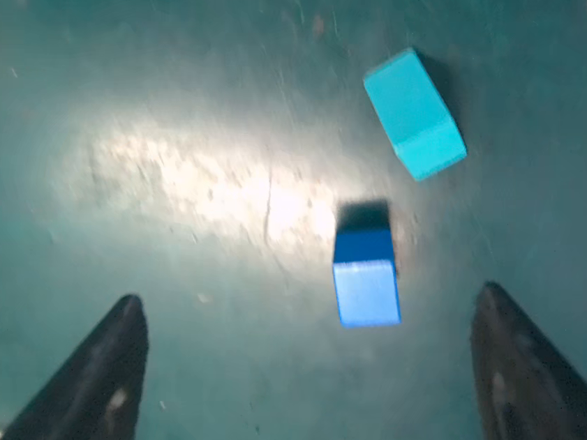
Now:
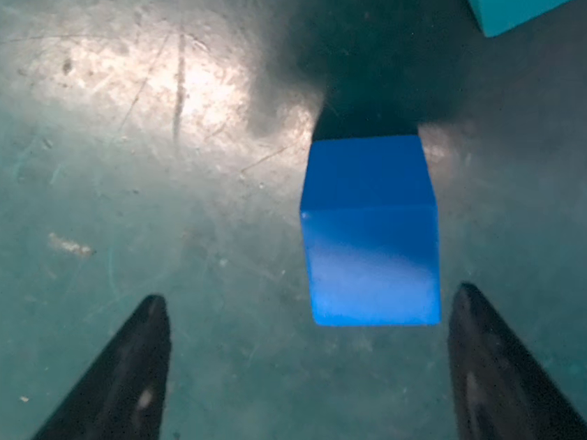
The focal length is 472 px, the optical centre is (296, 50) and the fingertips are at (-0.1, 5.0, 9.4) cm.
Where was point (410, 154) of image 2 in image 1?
[385, 238]
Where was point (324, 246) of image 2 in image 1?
[345, 284]
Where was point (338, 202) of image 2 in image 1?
[350, 262]
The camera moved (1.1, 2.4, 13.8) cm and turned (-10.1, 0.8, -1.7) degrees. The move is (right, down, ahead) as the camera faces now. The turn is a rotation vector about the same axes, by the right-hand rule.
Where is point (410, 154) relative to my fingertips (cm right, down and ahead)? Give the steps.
Match in image 1: (385, 238)
Lens distortion: small
Corrected for the turn = (385, 238) rotated by (10.1, -0.8, 1.7) degrees = (370, 149)
Shift in x = 370 − 410 = -40 px
Pixels from centre = 370 − 296 = 74 px
Depth = (focal length × move right − pixels from centre × move ahead) ÷ shift = (472 × 1.1 − 74 × 13.8) ÷ (-40) = (519.2 − 1021.2) ÷ (-40) = -502 ÷ (-40) = 12.6 cm
Right of the camera ≈ 3.0 cm
Down from the camera ≈ 2.6 cm
Offset = (right, down, depth) − fingertips = (3.0, 2.6, 12.6) − (-0.1, 5.0, 9.4) = (3.1, -2.4, 3.2) cm
Would closing now pinch that exact spot? no
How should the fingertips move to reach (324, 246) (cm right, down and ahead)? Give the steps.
Match in image 1: (345, 284)
Lens distortion: small, but non-square pixels can throw off triangulation
Estimated depth ≈ 10.5 cm
Right of the camera ≈ 0.6 cm
Down from the camera ≈ 4.1 cm
Offset = (right, down, depth) − fingertips = (0.6, 4.1, 10.5) − (-0.1, 5.0, 9.4) = (0.7, -0.9, 1.1) cm
Would closing now pinch that exact spot? maybe
